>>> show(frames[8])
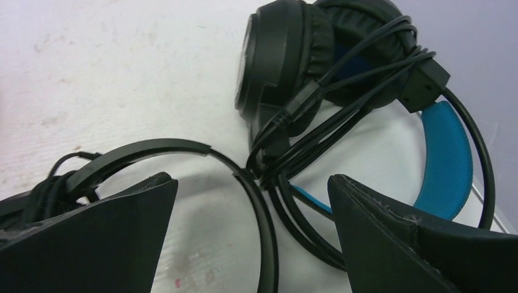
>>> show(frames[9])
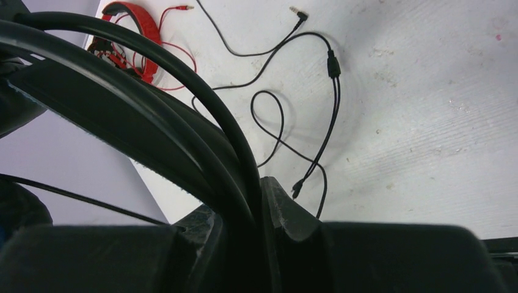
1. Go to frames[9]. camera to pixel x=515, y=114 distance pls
Around 264mm
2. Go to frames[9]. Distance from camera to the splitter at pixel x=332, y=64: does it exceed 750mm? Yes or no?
No
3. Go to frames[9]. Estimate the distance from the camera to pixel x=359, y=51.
Around 327mm
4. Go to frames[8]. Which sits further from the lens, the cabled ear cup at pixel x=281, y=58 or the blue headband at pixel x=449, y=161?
The blue headband
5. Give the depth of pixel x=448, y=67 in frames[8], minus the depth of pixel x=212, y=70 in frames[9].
-192mm
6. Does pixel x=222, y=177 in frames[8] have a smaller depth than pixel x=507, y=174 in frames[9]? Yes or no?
Yes
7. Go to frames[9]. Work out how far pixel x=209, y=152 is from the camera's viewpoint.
Around 86mm
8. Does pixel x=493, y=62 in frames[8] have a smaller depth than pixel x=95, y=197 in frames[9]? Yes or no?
Yes
